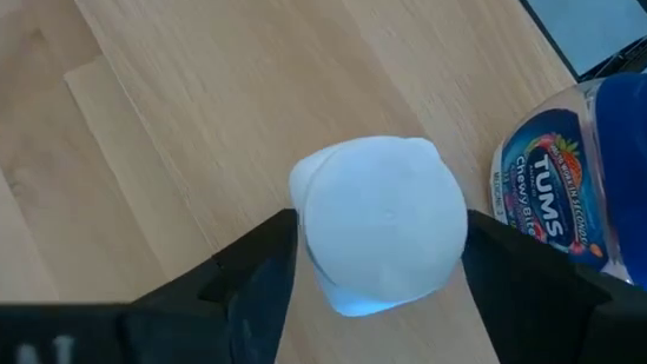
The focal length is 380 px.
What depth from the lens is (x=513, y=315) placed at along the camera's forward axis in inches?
3.10

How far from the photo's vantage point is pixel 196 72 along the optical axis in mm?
165

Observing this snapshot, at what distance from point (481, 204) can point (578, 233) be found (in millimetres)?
58

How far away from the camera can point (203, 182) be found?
0.159 metres

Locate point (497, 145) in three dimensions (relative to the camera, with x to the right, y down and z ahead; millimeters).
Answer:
(84, -18, 179)

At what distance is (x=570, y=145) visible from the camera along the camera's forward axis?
117 millimetres

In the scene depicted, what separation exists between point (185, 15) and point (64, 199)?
0.359 feet

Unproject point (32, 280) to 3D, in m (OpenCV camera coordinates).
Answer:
(-0.137, 0.047, 0.186)

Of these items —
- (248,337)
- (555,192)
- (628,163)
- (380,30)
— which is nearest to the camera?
(248,337)

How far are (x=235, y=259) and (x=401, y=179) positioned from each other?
0.139ft

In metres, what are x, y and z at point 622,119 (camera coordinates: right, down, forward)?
(0.082, -0.017, 0.100)

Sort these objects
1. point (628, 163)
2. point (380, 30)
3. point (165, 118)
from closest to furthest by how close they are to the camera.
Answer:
point (628, 163), point (165, 118), point (380, 30)

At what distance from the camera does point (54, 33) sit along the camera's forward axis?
0.211m

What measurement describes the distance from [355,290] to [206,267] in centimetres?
3.5

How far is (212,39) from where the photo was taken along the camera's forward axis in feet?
0.552

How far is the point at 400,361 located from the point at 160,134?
13.9cm

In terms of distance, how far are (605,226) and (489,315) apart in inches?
1.98

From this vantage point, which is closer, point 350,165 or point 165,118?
point 350,165

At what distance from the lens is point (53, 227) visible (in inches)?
7.54

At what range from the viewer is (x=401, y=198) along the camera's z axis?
0.300 feet

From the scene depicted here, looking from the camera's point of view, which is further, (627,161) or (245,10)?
(245,10)

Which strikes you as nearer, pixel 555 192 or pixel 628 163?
pixel 628 163

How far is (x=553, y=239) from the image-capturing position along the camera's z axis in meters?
0.129
